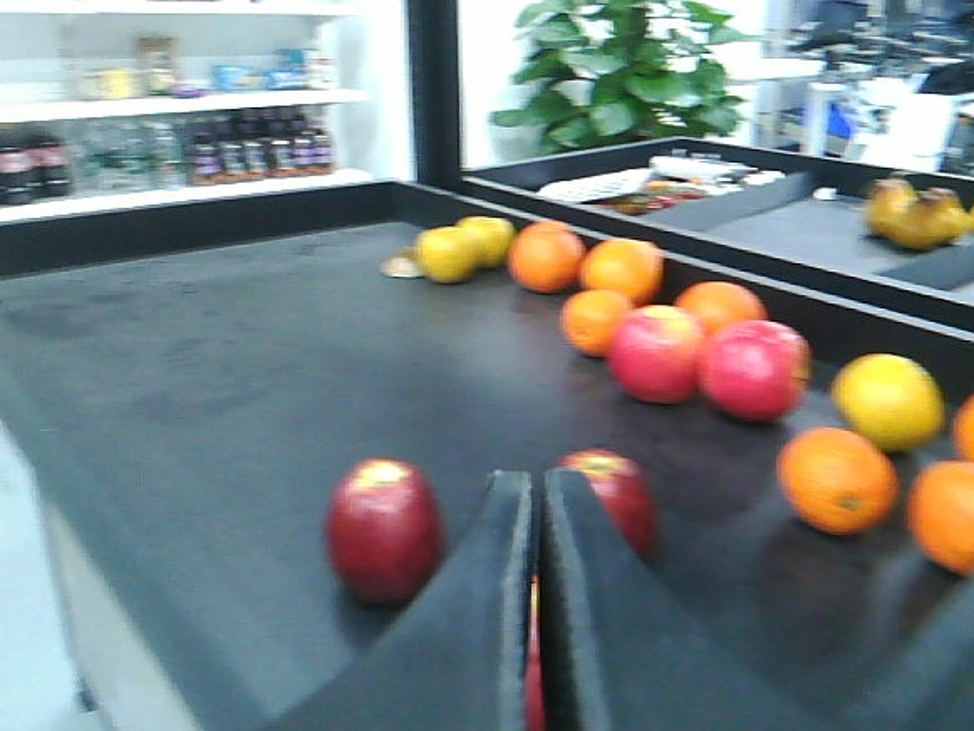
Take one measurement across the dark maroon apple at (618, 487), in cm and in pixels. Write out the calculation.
Physical size ≈ 6.9 cm
Endpoints: (586, 450), (656, 531)
Apparent size = sqrt((656 - 586)^2 + (531 - 450)^2) = 107 px
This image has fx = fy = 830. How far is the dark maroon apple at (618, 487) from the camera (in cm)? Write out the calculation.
Distance from the camera = focal length * physical size / apparent size = 830 * 6.9 / 107 = 53.5 cm
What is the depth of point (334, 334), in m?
0.964
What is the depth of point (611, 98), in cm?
274.7
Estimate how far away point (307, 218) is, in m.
1.382
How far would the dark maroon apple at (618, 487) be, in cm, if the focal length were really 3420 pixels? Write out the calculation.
Distance from the camera = focal length * physical size / apparent size = 3420 * 6.9 / 107 = 220.5 cm
